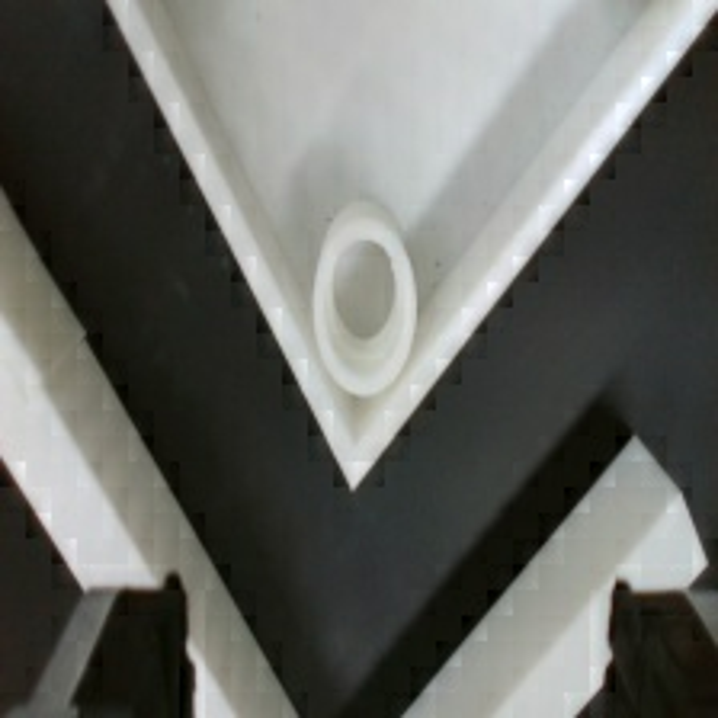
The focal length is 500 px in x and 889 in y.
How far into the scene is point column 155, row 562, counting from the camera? Depth: 6.8 inches.
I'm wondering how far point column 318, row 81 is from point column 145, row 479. The distance is about 4.0 inches.
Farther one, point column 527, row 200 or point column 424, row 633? The farther one is point column 424, row 633.
